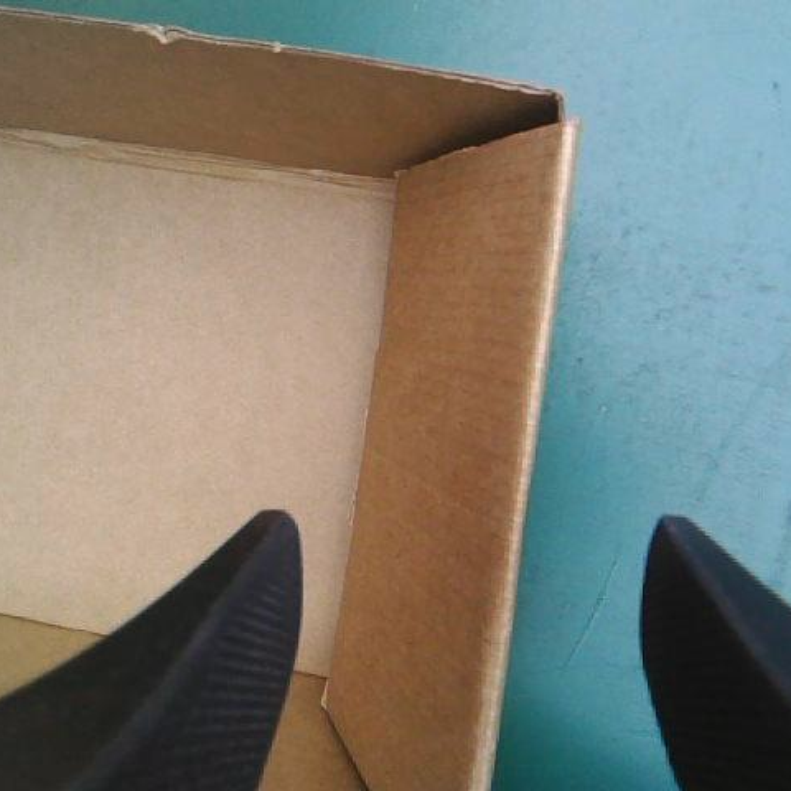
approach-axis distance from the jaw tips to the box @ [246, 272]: 6.8 inches
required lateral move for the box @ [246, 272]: Left
